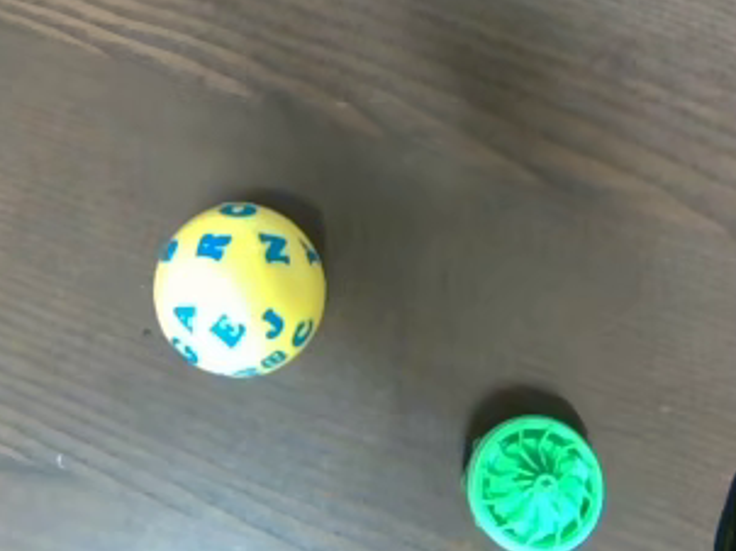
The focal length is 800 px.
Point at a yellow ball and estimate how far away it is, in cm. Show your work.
Location: (240, 269)
Opposite edges: (178, 351), (300, 229)
Size in the image = sqrt((300 - 178)**2 + (351 - 229)**2) = 173 px
True size ~ 6.3 cm
Depth = focal length * true size / size in the image = 800 * 6.3 / 173 = 29.1 cm
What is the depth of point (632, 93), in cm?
37.0
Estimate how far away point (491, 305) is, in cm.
34.3
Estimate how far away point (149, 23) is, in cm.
37.7
